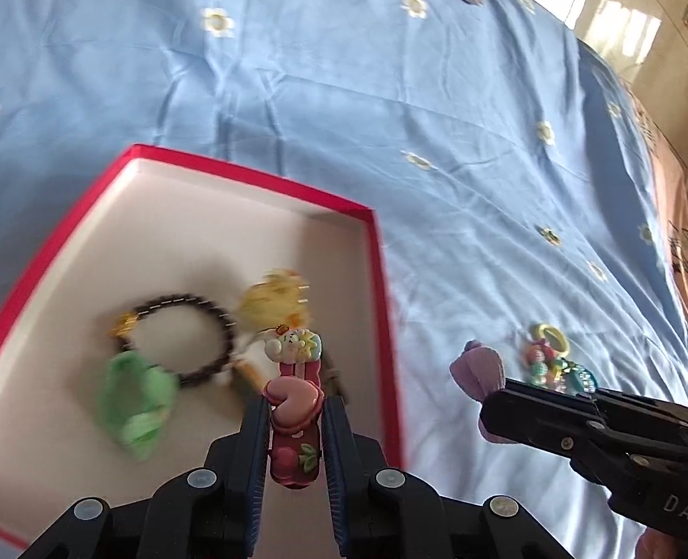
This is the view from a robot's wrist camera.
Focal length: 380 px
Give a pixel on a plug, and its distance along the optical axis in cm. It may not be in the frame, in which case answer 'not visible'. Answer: not visible
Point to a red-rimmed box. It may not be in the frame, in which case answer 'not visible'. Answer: <375, 276>
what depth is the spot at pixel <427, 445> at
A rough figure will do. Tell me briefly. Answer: In this image, the depth of the spot at pixel <427, 445> is roughly 20 centimetres.
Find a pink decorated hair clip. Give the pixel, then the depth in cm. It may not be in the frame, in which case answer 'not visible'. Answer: <293, 405>, 11 centimetres
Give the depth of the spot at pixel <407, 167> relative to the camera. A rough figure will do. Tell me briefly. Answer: The spot at pixel <407, 167> lies at roughly 46 centimetres from the camera.
